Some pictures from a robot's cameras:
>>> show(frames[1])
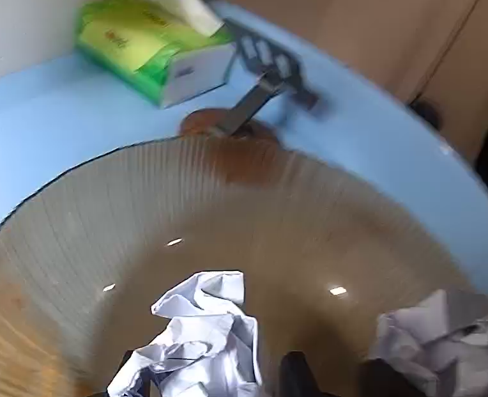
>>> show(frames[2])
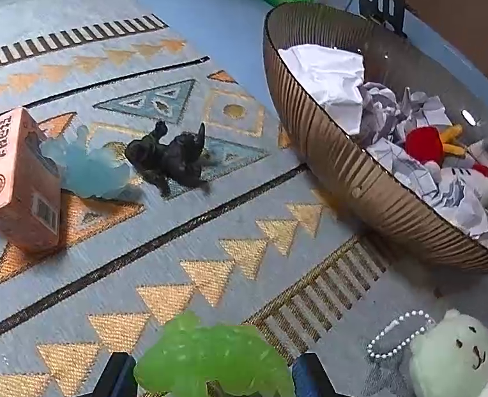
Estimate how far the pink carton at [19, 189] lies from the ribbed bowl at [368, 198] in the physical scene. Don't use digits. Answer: Six inches.
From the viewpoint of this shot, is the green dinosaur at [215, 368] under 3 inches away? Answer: No.
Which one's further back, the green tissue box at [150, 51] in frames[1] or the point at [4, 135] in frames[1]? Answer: The green tissue box at [150, 51] in frames[1].
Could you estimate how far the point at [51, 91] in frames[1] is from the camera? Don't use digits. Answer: Twelve inches.
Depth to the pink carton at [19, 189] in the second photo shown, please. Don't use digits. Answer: Five inches.
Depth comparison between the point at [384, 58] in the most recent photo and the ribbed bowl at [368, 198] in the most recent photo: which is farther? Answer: The point at [384, 58] in the most recent photo.
